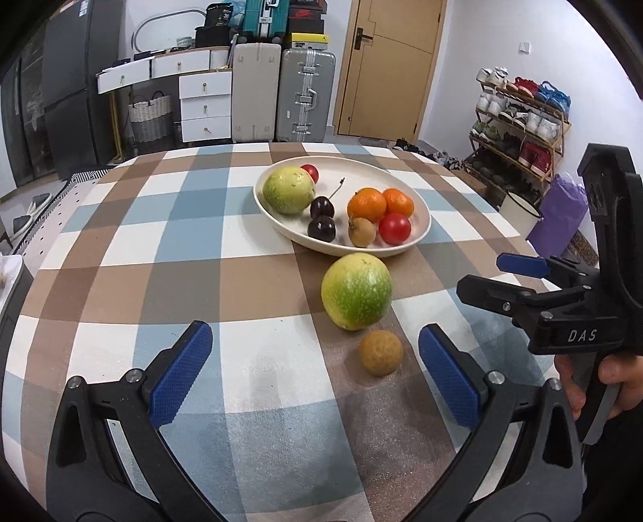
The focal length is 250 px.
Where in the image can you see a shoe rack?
[519, 121]

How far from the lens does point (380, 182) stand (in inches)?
14.93

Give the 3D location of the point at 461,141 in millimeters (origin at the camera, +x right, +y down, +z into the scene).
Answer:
(1611, -1213, 2160)

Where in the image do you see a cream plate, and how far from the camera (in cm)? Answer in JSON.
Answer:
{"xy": [418, 208], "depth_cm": 31.7}

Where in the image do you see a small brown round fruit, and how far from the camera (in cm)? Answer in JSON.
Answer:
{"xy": [381, 353], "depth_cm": 15.4}

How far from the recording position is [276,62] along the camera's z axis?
4.519 feet

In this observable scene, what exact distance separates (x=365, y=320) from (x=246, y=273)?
120mm

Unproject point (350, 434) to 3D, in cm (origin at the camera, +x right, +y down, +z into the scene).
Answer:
(2.4, 12.2, 13.1)

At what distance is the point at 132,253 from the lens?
0.728ft

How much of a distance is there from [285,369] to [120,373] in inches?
5.27

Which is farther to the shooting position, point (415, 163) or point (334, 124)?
point (334, 124)

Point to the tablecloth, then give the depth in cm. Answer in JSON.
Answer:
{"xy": [120, 281], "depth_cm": 19.3}

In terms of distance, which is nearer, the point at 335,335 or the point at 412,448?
the point at 412,448

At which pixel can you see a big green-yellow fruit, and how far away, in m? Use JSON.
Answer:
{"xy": [357, 290], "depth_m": 0.167}

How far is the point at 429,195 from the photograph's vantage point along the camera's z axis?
41.7 cm

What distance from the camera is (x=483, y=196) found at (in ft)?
5.124

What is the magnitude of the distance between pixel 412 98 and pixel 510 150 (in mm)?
1731

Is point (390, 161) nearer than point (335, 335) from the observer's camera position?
No

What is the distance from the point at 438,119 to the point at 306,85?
1887 mm

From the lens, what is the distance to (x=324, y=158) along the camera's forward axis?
0.386m

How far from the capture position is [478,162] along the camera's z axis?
1662mm

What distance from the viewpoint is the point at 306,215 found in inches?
11.82
